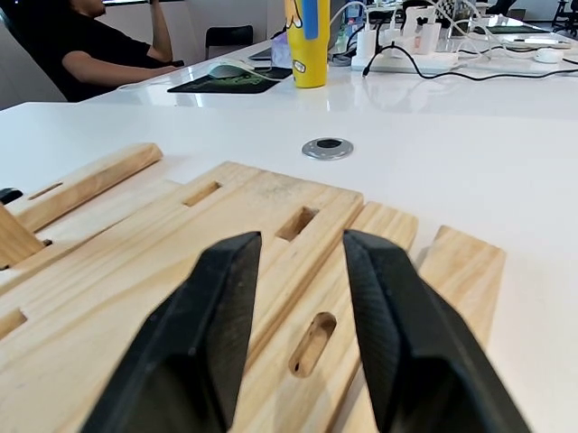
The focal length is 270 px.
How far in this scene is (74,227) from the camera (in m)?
0.193

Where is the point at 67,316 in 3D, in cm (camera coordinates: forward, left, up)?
(13.0, 10.7, -4.1)

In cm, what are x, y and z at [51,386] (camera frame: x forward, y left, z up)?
(10.5, 9.3, -6.1)

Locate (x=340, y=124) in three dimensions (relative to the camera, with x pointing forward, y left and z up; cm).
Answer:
(37.5, -6.5, 14.5)

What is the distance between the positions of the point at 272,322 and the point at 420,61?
655 mm

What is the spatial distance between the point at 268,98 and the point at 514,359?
1.693ft

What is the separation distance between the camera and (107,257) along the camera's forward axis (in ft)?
0.529

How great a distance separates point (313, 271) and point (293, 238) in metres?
0.035

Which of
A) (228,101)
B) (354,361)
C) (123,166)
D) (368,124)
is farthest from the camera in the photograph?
(228,101)

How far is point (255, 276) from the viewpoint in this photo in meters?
0.094

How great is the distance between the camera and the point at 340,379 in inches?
4.05

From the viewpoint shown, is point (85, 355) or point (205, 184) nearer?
point (85, 355)

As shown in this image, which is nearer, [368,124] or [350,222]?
[350,222]

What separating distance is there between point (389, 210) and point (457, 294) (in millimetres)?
69

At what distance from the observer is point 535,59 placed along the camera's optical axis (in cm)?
60.3

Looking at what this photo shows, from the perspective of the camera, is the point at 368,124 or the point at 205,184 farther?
the point at 368,124

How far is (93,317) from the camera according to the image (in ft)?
0.421

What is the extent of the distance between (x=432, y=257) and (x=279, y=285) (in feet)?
0.269

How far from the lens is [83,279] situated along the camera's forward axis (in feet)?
0.489

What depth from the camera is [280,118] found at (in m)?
0.418

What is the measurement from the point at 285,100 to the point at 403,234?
41.8cm

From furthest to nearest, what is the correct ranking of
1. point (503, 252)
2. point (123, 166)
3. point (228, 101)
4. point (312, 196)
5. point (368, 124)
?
point (228, 101) > point (368, 124) > point (123, 166) > point (312, 196) > point (503, 252)

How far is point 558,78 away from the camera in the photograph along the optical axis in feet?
1.598
